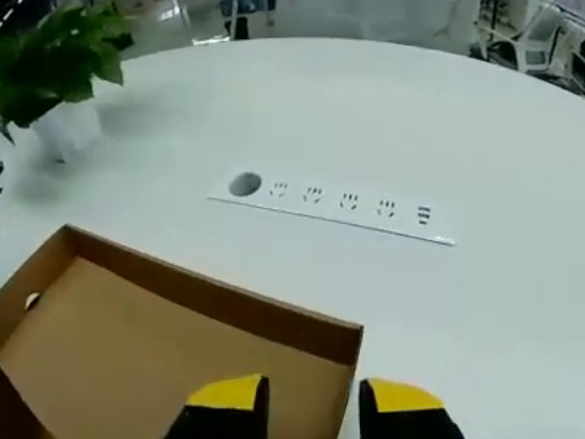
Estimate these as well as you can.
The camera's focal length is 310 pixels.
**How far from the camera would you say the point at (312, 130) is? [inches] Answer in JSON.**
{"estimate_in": 17.4}

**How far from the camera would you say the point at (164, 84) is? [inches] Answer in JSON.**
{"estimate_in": 26.5}

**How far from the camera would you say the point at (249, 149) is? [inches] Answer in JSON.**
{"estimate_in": 16.9}

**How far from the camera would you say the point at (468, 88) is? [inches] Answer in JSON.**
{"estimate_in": 19.9}

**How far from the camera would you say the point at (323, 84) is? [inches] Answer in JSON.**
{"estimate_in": 21.2}

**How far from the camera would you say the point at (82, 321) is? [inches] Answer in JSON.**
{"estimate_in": 8.2}

